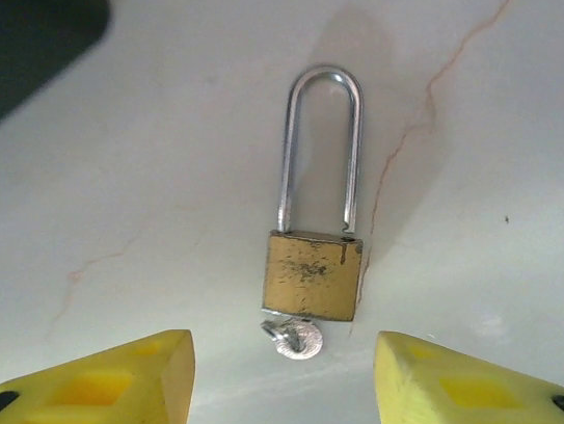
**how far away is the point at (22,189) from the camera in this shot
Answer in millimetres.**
about 148 millimetres

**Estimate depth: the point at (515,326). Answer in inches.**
about 5.4 inches

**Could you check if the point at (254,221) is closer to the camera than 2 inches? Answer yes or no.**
no

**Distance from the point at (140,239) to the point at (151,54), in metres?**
about 0.064 metres

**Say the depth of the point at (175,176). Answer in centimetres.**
about 14.1 centimetres

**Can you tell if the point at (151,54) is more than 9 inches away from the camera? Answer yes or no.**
no

